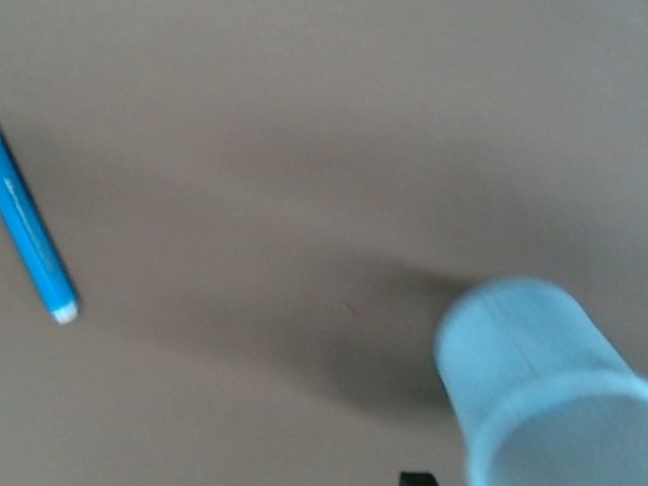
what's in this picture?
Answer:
a blue marker lies at the left and a light blue cup is at the lower right on a plain grayish-brown surface, with a bit of something black at the bottom edge.
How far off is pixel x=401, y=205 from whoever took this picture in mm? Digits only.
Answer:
345
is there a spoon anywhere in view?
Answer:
no, no spoon here
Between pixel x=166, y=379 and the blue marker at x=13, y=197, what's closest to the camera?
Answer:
blue marker at x=13, y=197
